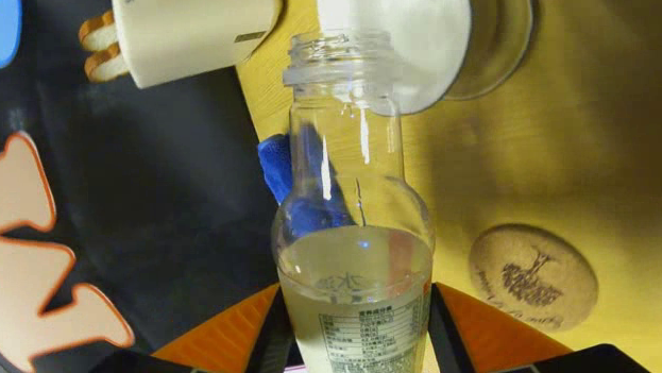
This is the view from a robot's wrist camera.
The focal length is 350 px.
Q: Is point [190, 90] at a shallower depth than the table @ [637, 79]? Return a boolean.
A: False
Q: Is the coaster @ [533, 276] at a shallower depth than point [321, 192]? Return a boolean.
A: False
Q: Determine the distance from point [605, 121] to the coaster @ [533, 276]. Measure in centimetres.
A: 11.5 centimetres.
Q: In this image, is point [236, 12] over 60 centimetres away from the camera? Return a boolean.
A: False
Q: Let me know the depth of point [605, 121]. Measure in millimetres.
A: 103 millimetres.
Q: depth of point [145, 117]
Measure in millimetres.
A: 437 millimetres.
